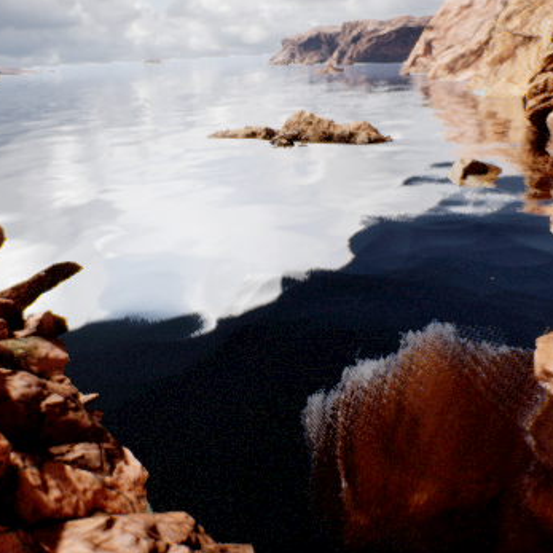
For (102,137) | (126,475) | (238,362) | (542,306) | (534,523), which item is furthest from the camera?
(102,137)

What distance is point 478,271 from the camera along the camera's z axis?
19.2m

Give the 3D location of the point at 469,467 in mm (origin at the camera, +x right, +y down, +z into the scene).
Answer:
(3874, 3770, 11099)

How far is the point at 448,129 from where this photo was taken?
4672 cm

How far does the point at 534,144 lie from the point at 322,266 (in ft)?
92.2

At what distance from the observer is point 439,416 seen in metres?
12.5

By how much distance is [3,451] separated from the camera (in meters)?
7.71

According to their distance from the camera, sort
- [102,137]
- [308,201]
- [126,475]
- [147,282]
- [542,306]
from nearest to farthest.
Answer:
[126,475] → [542,306] → [147,282] → [308,201] → [102,137]

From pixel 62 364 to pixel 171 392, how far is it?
3.58 meters

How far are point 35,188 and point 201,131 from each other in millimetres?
22996

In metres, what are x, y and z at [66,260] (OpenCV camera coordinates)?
(-9.07, -0.78, 21.66)

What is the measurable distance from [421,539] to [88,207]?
24.6 meters

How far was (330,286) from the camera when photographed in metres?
18.6

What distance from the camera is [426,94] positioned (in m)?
75.2

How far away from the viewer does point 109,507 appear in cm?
960

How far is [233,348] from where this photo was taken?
15.2 metres

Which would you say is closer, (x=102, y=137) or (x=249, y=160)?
(x=249, y=160)

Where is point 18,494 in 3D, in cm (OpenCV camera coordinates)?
(-396, 327, 814)

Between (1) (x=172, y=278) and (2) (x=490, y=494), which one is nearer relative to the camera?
(2) (x=490, y=494)

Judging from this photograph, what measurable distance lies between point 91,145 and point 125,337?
37.0 meters

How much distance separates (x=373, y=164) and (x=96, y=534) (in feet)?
103

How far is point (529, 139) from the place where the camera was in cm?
4088

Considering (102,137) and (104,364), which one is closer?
(104,364)
